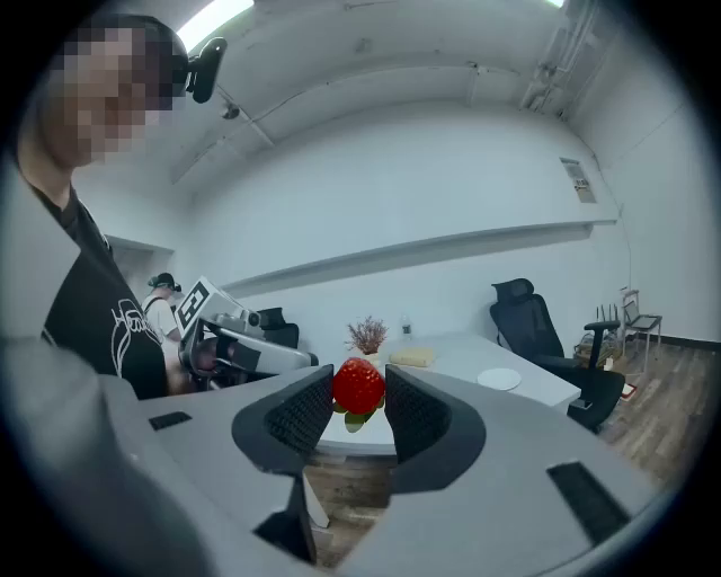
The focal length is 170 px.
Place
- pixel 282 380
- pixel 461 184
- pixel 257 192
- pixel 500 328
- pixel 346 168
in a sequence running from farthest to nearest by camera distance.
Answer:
1. pixel 257 192
2. pixel 346 168
3. pixel 461 184
4. pixel 500 328
5. pixel 282 380

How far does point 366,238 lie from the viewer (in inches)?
49.42

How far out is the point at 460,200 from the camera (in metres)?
1.114

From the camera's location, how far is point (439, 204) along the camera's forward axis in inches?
45.17

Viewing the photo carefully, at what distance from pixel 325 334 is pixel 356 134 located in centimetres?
190.3

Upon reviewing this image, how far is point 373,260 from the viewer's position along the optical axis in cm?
138.6

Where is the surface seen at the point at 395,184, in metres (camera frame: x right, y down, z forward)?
(0.291, -0.809, 1.227)

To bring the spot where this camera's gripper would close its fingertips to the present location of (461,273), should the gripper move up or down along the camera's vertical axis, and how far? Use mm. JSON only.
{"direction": "up", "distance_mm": 151}

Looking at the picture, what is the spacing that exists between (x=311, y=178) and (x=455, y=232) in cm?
132.0

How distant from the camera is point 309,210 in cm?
137.9

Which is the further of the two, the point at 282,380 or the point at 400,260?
the point at 400,260

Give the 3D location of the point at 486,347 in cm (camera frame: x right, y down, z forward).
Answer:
(67.7, 33.2, 76.0)

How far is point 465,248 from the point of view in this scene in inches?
48.23

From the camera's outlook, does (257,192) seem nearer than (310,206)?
No

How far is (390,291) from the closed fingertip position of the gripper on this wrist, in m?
1.264

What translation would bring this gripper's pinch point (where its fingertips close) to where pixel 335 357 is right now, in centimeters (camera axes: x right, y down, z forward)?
(-20.5, 57.8, 131.1)

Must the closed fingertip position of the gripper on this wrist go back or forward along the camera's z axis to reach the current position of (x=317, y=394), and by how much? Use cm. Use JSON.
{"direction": "back", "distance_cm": 2.0}

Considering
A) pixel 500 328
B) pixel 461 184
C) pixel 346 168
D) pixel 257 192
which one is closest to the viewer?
pixel 500 328

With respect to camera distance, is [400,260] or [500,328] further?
[400,260]

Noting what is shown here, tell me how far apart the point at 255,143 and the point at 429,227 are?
7.050 feet

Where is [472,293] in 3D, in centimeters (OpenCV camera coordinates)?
(89.0, 6.2, 119.8)

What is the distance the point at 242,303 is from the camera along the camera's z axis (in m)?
1.684

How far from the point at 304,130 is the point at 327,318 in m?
2.051

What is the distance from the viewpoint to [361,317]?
1386 mm

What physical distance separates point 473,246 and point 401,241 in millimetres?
617

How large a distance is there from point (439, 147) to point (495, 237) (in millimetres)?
909

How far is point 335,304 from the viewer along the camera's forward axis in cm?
144.0
